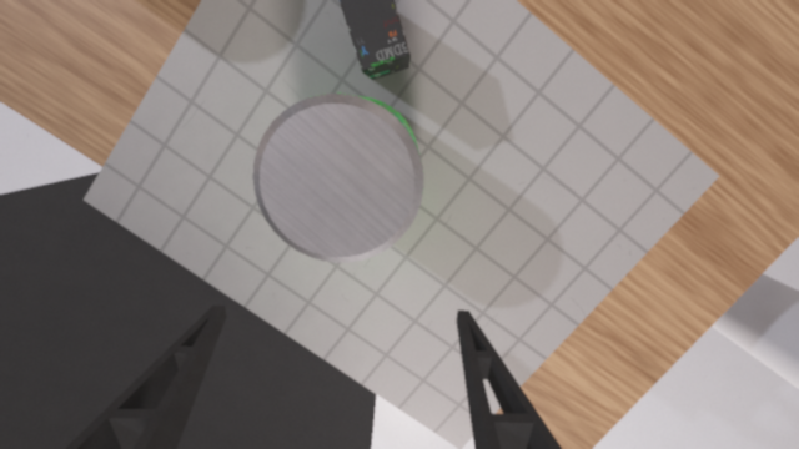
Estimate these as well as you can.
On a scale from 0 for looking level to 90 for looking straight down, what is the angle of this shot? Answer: approx. 75°
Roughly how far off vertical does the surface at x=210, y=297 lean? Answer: approx. 0°
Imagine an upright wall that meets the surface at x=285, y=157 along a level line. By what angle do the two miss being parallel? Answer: approx. 90°
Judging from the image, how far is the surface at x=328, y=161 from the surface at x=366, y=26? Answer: approx. 0.07 metres
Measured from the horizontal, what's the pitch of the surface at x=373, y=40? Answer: approx. 0°
